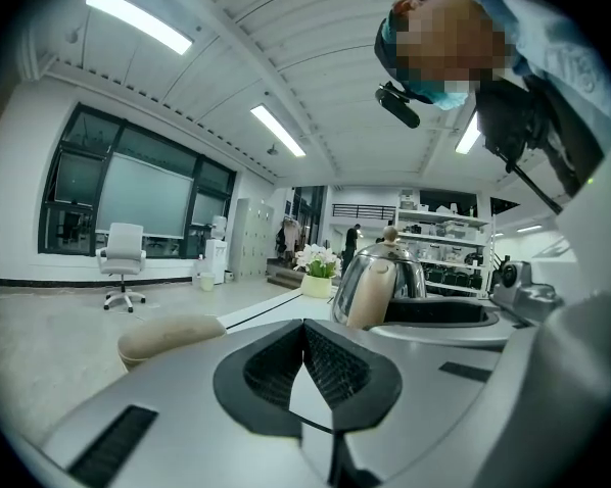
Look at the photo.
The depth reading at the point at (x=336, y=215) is 6.52 m.
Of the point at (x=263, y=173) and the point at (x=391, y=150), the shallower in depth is the point at (x=391, y=150).
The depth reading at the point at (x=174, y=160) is 2.18 m.
